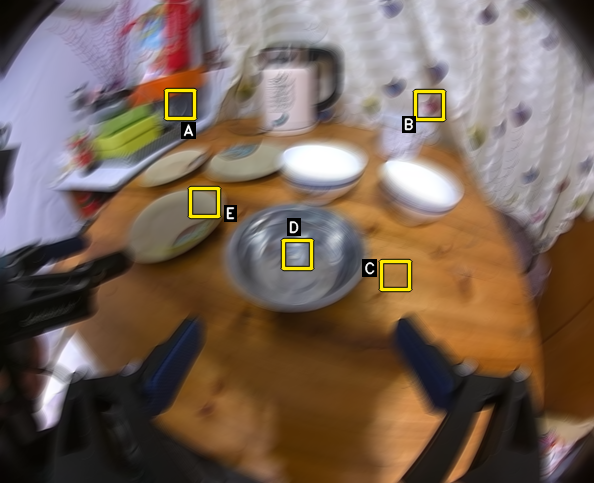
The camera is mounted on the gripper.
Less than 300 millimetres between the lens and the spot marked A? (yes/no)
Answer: no
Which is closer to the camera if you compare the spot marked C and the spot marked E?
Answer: the spot marked C
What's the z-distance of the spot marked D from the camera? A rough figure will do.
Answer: 247 millimetres
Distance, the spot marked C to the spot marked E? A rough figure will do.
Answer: 271 millimetres
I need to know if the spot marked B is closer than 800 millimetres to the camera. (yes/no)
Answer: yes
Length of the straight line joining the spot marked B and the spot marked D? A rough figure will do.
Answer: 641 millimetres
